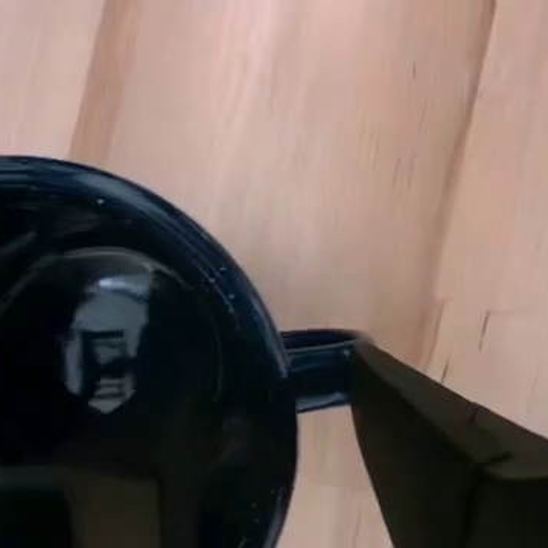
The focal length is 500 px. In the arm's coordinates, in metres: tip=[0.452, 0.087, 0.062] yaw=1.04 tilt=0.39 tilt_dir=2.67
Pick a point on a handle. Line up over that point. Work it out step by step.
Handle: at (315, 360)
Going straight down, the gripper lands at: (292, 362)
Offset right in the image ≈ 0.005 m
Offset up in the image ≈ -0.001 m
Image right, in the arm's axes = (cos(yaw), sin(yaw)) = (cos(1.04), sin(1.04)) = (0.506, 0.862)
Image up, in the arm's axes = (-sin(yaw), cos(yaw)) = (-0.862, 0.506)
Move = offset right * image right + offset up * image up = 0.005 * (0.506, 0.862) + (-0.001) * (-0.862, 0.506) = (0.003, 0.004) m
New position = tip + move = (0.452, 0.087) + (0.003, 0.004) = (0.455, 0.091) m
Length of the move = sqrt(0.003^2 + 0.004^2) = 0.005 m
Already lined up (within 0.02 m)? 0.005 < 0.02, so yes
